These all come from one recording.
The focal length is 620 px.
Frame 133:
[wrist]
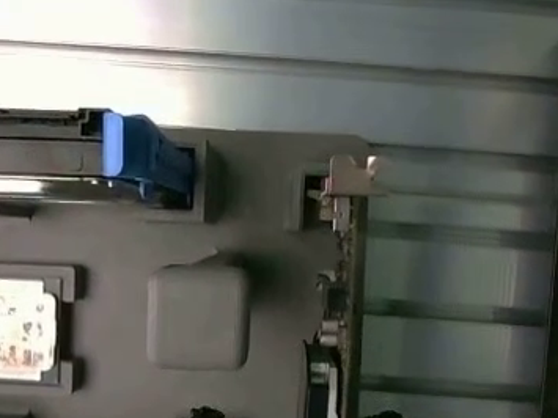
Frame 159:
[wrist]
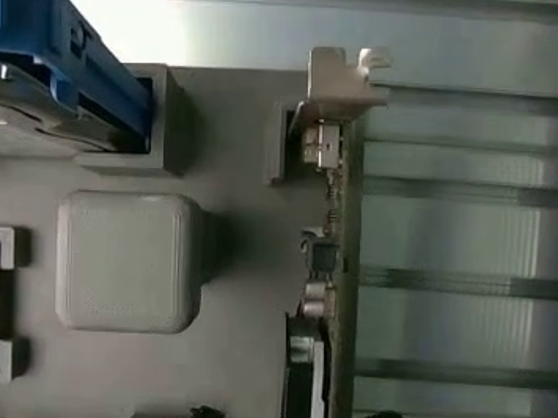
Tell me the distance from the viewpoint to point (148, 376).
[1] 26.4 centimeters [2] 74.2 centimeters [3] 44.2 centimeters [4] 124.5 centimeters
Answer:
1
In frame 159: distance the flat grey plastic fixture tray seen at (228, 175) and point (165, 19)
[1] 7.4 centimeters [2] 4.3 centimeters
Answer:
1
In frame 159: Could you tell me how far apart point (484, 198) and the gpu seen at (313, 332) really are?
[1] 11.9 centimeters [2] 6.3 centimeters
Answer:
1
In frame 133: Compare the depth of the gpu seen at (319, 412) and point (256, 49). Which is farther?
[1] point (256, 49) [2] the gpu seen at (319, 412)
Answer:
1
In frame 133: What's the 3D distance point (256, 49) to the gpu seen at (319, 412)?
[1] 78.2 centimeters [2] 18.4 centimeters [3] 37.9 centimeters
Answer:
2
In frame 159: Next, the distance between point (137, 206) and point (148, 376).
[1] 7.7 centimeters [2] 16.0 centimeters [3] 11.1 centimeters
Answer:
2
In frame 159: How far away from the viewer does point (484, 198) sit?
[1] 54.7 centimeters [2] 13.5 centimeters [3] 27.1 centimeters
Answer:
3
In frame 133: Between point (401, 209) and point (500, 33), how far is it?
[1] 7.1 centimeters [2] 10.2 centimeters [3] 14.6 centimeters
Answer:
2
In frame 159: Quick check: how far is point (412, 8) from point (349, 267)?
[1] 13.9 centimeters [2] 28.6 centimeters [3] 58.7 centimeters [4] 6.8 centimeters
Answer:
1
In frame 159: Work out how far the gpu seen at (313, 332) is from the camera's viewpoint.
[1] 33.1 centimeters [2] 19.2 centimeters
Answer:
2
